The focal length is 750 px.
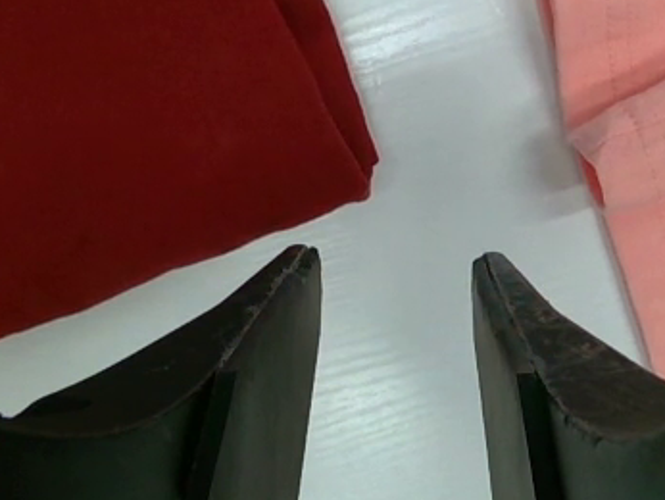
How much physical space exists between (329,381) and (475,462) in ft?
0.188

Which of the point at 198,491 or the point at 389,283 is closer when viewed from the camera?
the point at 198,491

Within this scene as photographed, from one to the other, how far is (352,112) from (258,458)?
14.6cm

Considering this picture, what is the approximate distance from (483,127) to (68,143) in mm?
124

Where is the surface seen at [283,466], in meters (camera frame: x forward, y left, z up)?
(0.115, 0.007, -0.031)

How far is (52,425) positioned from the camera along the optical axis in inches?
2.80

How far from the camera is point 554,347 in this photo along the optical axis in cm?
9.1

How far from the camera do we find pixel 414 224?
246 mm

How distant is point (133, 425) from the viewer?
6.8 centimetres

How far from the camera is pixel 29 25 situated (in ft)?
0.713

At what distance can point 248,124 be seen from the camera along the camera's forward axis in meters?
0.208

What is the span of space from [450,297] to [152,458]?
19.3 centimetres

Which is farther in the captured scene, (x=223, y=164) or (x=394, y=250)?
(x=394, y=250)

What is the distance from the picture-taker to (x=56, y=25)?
0.706 feet

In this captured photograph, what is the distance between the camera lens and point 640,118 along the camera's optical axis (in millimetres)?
206

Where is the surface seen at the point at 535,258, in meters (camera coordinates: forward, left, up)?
(0.244, -0.067, -0.003)

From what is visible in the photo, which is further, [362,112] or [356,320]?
[356,320]

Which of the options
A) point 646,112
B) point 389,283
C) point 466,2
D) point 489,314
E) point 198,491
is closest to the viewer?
point 198,491

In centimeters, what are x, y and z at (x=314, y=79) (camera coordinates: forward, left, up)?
(21.0, 0.5, 4.8)

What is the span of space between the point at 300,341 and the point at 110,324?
15.3cm

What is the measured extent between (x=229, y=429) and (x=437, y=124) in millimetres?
171

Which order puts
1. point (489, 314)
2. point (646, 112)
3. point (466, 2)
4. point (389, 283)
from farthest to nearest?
point (389, 283)
point (466, 2)
point (646, 112)
point (489, 314)

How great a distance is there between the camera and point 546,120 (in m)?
0.235
